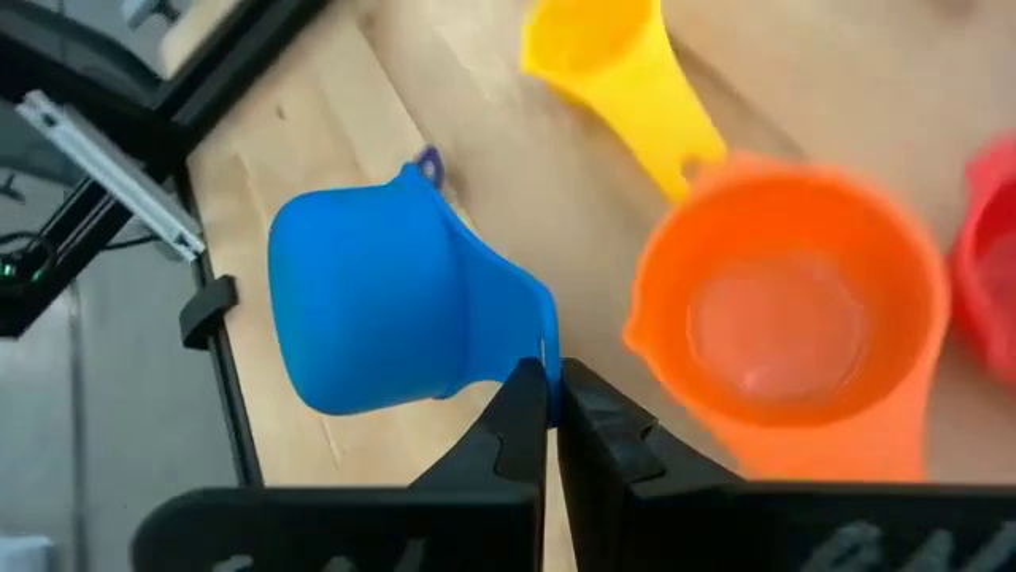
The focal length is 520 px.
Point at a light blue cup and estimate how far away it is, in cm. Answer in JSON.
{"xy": [415, 316], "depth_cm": 13.6}
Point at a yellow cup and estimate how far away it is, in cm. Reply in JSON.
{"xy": [597, 53], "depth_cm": 25.2}
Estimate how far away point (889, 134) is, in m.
0.20
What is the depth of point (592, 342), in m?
0.23
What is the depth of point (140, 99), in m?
0.42
